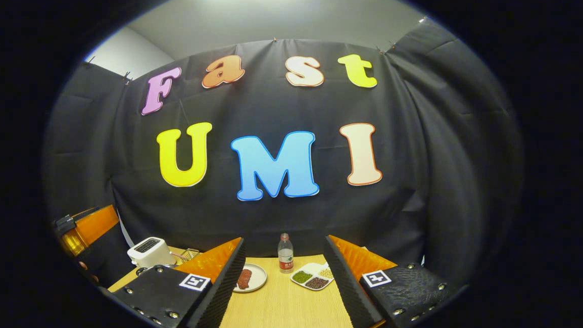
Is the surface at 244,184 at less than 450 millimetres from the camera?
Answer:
no
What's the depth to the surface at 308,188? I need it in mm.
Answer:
679 millimetres
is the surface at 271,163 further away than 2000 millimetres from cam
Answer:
no
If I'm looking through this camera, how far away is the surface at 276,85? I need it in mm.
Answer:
664 millimetres
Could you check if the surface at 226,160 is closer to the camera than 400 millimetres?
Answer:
no
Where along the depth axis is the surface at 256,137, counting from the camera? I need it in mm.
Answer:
670 millimetres
